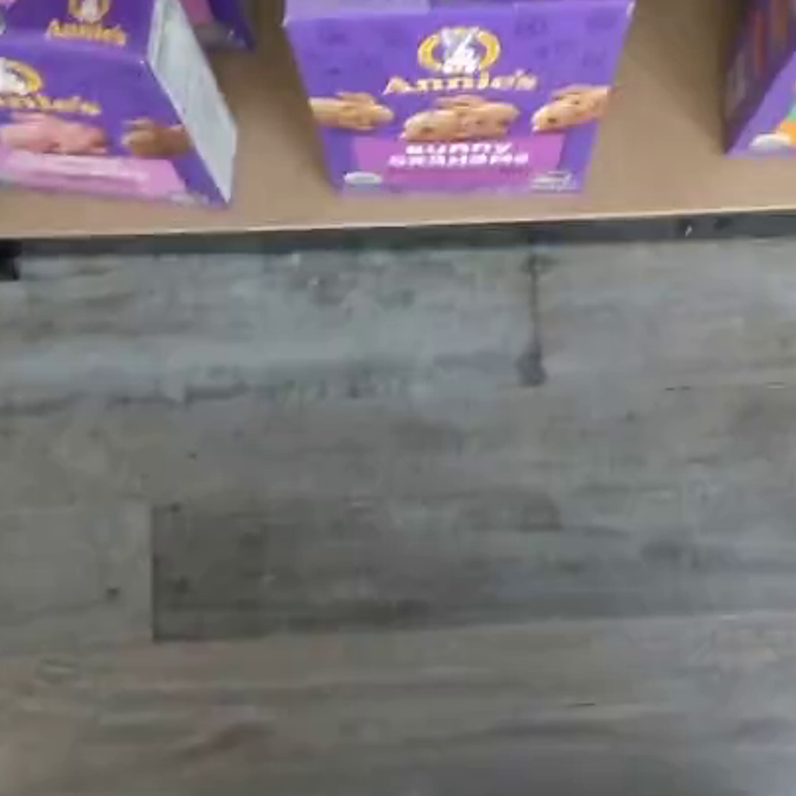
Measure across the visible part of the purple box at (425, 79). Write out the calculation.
True size: about 13.5 cm
Opposite edges: (304, 79), (611, 79)
Size in the image = 611 - 304 = 307 px
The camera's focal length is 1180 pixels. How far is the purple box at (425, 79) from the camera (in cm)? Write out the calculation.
Distance = focal length * true size / size in the image = 1180 * 13.5 / 307 = 51.9 cm
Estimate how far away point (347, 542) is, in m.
0.710
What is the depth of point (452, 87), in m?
0.529
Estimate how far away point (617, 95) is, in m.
0.673
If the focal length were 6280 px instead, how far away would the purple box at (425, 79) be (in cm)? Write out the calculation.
Distance = focal length * true size / size in the image = 6280 * 13.5 / 307 = 276.2 cm
